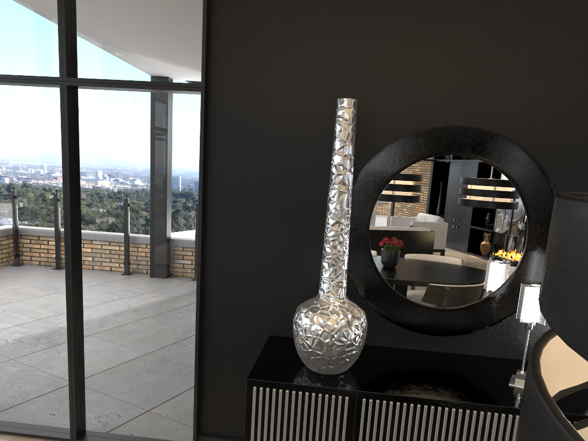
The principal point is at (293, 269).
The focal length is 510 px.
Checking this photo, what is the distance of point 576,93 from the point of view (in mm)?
2373

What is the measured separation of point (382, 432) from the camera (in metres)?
2.17

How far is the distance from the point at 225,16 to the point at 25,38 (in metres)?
1.06

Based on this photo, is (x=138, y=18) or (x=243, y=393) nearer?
(x=138, y=18)

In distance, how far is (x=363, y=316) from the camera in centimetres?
227

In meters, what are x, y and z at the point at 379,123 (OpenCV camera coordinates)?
(0.42, -0.72, 2.50)

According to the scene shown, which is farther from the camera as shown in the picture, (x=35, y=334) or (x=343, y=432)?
(x=35, y=334)

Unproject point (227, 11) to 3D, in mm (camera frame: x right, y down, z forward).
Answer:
(-328, -1266, 2488)

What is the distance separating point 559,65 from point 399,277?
4.05 ft

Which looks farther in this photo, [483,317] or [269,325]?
[269,325]

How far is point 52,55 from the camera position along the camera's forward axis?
262cm

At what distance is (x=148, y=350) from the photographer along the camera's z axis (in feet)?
9.44

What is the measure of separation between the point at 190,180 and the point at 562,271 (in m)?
2.56

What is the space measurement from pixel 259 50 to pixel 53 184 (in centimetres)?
132

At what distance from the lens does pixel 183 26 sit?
252 centimetres

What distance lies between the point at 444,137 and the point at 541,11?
694 mm

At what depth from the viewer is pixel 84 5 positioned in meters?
2.55

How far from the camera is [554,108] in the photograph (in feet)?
7.86

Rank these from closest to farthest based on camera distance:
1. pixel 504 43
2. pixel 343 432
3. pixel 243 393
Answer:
pixel 343 432
pixel 504 43
pixel 243 393

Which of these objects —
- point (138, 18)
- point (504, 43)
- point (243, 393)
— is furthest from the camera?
point (243, 393)

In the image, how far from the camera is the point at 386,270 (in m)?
2.62

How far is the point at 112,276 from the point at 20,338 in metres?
0.70

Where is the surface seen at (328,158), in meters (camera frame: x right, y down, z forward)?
(0.17, -0.56, 2.56)
